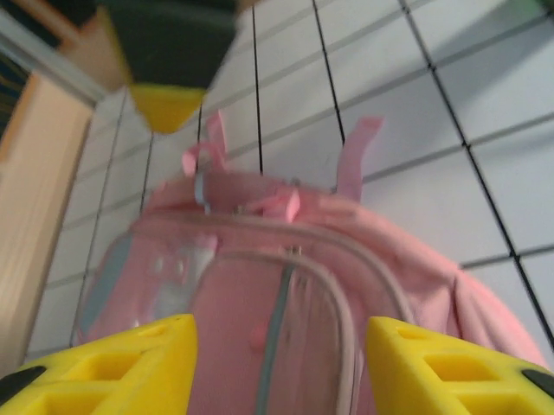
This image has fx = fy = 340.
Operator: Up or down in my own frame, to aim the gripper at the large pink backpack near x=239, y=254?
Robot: Go down.
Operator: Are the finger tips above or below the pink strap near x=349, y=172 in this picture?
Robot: In the picture, the finger tips are below the pink strap near x=349, y=172.
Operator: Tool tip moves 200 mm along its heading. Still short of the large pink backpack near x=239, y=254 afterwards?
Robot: nope
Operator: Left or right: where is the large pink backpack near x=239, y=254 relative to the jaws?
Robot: It's left for the large pink backpack near x=239, y=254.
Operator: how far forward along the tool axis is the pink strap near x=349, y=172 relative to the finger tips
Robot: 24.7 cm in the pointing direction.
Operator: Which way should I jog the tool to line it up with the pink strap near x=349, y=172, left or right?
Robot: Right for the pink strap near x=349, y=172.
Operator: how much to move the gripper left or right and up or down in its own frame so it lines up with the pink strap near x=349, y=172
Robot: Shift 6.9 cm right and 4.4 cm down.
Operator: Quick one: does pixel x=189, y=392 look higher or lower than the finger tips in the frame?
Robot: Pixel x=189, y=392 is lower in the frame.
